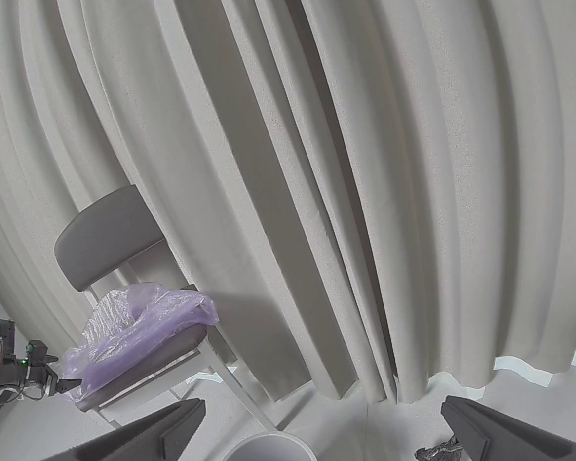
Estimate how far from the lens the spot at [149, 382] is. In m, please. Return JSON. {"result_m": 0.468}
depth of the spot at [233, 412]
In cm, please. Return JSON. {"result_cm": 75.5}
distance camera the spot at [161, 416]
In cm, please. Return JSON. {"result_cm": 6.2}
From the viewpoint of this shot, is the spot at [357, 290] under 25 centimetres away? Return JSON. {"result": false}
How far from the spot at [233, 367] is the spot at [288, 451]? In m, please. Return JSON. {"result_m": 0.624}
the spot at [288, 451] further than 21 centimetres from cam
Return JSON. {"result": true}
